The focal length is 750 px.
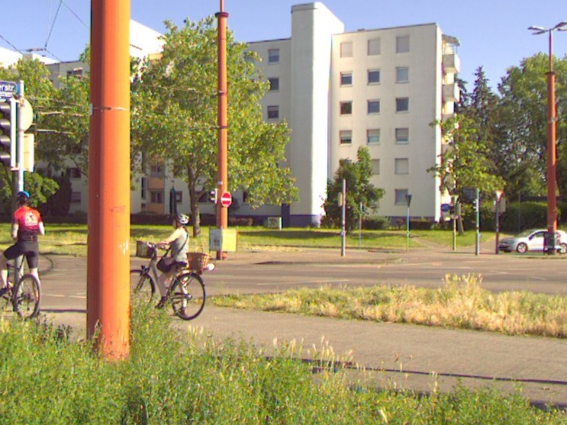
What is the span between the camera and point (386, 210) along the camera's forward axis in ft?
243

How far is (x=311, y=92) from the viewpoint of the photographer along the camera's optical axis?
7205 centimetres

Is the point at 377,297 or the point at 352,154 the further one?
the point at 352,154

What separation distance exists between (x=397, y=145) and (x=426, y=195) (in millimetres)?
5320

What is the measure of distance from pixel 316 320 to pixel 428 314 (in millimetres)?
1807

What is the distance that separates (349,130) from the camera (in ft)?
246

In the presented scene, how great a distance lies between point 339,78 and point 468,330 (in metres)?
66.4

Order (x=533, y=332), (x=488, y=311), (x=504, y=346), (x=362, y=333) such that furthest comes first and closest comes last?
(x=488, y=311), (x=533, y=332), (x=362, y=333), (x=504, y=346)

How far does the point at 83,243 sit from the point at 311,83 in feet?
216

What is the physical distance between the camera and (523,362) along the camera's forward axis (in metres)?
8.56

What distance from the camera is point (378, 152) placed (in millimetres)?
74268

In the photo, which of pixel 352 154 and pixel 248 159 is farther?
pixel 352 154

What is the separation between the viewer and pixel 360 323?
36.3ft

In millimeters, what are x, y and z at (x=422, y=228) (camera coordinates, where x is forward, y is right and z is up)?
(62216, 10601, -1187)

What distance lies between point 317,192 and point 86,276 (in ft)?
186

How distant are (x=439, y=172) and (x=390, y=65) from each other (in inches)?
623

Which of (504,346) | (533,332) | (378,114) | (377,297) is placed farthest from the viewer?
(378,114)

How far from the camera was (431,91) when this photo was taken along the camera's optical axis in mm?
72856

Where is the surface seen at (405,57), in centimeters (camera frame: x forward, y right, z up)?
(7355, 1110, 1396)

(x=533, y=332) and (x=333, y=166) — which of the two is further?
(x=333, y=166)

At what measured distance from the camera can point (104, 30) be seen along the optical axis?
739 centimetres

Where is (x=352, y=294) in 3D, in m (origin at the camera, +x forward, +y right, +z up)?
(13.00, 1.10, -1.31)

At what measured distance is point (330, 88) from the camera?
248ft
